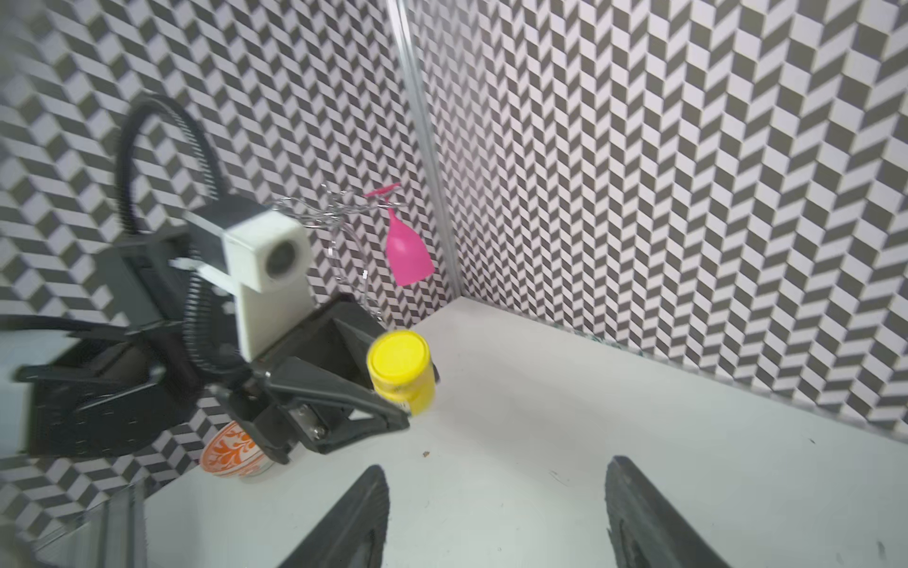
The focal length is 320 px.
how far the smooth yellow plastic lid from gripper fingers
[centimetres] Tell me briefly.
Roughly 9.0 centimeters.
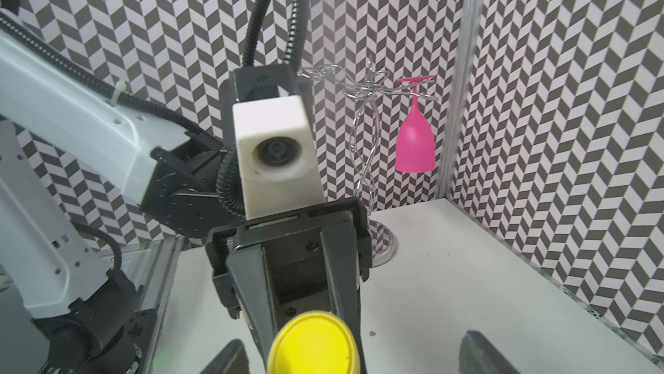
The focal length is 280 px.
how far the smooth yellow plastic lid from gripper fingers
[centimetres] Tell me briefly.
Roughly 1.7 centimeters.
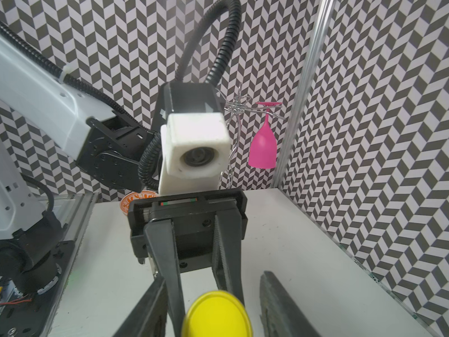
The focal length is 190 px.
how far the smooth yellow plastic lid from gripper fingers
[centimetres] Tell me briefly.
Roughly 1.3 centimeters.
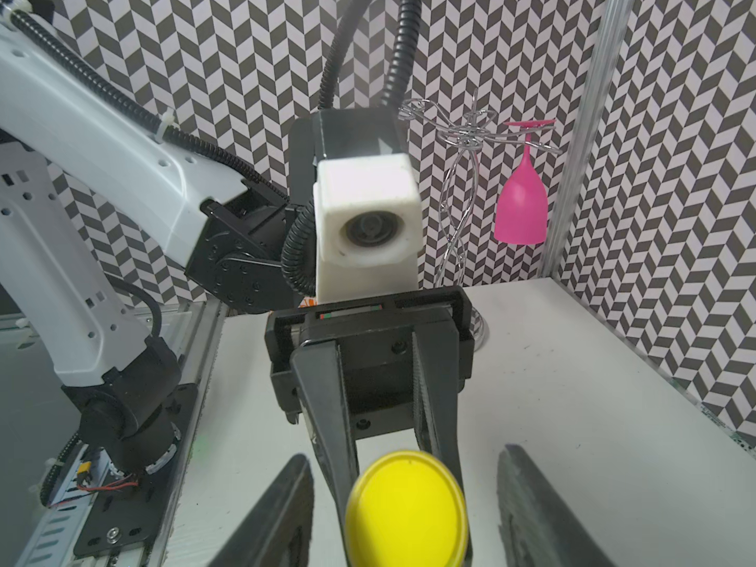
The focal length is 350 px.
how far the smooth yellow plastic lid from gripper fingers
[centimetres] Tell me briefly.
Roughly 1.1 centimeters.
